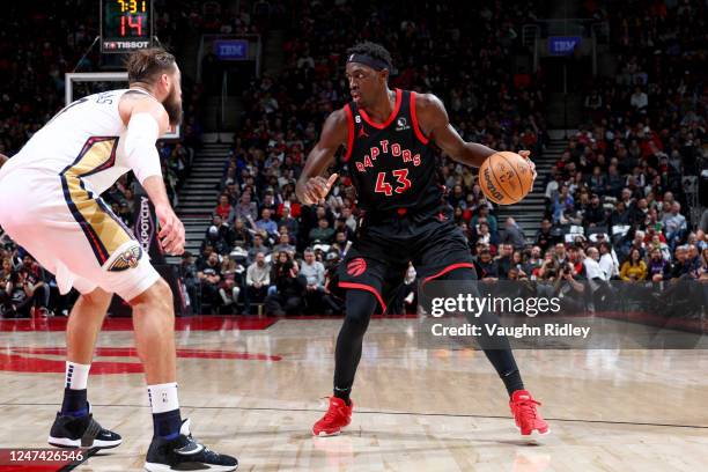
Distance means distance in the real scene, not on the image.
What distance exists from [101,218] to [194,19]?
21.9 m

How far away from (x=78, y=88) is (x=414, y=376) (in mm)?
9345

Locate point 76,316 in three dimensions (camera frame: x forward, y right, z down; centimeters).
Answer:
(396, -121, 35)

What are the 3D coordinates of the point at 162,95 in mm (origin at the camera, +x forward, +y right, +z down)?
(3730, -790, -580)

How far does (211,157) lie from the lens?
2086 cm

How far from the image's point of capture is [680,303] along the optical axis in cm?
1064

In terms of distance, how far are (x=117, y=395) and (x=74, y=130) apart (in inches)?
92.4

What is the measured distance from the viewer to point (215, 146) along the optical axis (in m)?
21.3

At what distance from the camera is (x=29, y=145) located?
3.57m

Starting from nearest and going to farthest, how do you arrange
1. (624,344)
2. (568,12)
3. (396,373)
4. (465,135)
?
(396,373) → (624,344) → (465,135) → (568,12)

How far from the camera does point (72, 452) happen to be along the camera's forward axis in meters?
3.64

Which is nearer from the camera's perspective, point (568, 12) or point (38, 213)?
point (38, 213)

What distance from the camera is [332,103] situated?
20516mm

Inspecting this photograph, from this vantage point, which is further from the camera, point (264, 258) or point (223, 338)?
point (264, 258)

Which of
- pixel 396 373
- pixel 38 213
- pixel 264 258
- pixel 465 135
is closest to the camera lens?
pixel 38 213

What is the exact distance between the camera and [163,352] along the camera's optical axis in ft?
11.2

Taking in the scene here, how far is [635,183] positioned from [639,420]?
1240 cm

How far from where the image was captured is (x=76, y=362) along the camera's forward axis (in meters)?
3.95

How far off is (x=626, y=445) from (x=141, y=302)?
6.98 feet

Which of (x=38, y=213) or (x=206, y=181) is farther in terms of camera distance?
(x=206, y=181)

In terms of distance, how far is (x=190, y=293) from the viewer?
1384cm

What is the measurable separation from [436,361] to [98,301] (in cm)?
412

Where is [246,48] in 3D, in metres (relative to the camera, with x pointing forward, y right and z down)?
(23.34, -2.76, -4.85)
